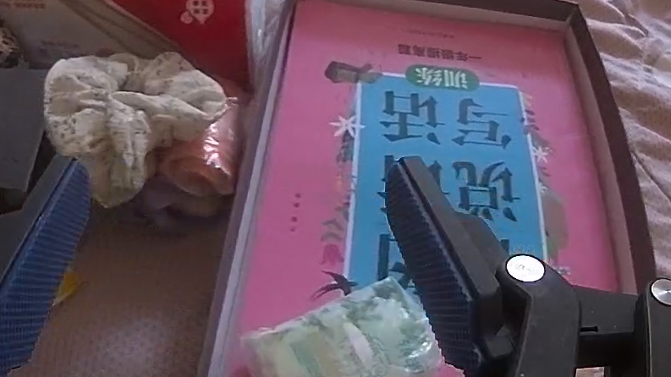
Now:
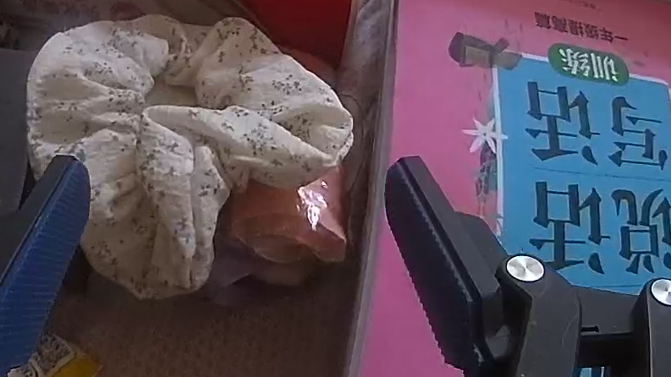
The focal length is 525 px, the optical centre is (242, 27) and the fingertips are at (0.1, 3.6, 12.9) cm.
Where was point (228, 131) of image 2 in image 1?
[153, 103]
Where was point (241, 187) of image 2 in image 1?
[167, 139]
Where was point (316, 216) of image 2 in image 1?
[210, 158]
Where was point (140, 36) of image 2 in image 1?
[111, 62]
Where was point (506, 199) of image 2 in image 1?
[359, 166]
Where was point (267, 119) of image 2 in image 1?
[177, 98]
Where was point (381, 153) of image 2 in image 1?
[263, 136]
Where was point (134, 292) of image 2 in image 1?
[102, 203]
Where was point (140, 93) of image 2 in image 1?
[108, 91]
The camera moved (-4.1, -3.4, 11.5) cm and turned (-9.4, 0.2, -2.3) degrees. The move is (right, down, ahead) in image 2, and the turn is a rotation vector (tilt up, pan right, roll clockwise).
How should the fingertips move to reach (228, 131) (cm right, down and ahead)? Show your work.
Same point in image 1: (153, 103)
Lens distortion: small
Without the rotation = (153, 103) rotated by (9.4, -0.2, 2.3) degrees = (151, 13)
Parallax in y = 13 - 131 = -118 px
Pixels from centre = 13 - 27 = -14 px
Depth = (focal length * move down - pixels from centre * move ahead) / parallax = (525 * (-3.4) - (-14) * 11.5) / (-118) = (-1785 - (-161)) / (-118) = -1624 / (-118) = 13.8 cm
Right of the camera = (x - centre x) * depth / focal length = (228 - 242) * 13.8 / 525 = -0.4 cm
Down from the camera = (y - centre y) * depth / focal length = (131 - 27) * 13.8 / 525 = 2.7 cm
Offset = (right, down, depth) - fingertips = (-0.4, 2.7, 13.8) - (0.1, 3.6, 12.9) = (-0.5, -0.9, 0.9) cm
Between the fingers? maybe
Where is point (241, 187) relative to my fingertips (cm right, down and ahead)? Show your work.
Same point in image 1: (167, 139)
Lens distortion: small
Without the rotation = (167, 139) rotated by (9.4, -0.2, 2.3) degrees = (164, 48)
Parallax in y = 48 - 187 = -139 px
Pixels from centre = 48 - 27 = 21 px
Depth = (focal length * move down - pixels from centre * move ahead) / parallax = (525 * (-3.4) - 21 * 11.5) / (-139) = (-1785 - 241.5) / (-139) = -2026.5 / (-139) = 14.6 cm
Right of the camera: about 0.0 cm
Down from the camera: about 4.6 cm
Offset = (right, down, depth) - fingertips = (0.0, 4.6, 14.6) - (0.1, 3.6, 12.9) = (-0.1, 1.0, 1.7) cm
Between the fingers? maybe
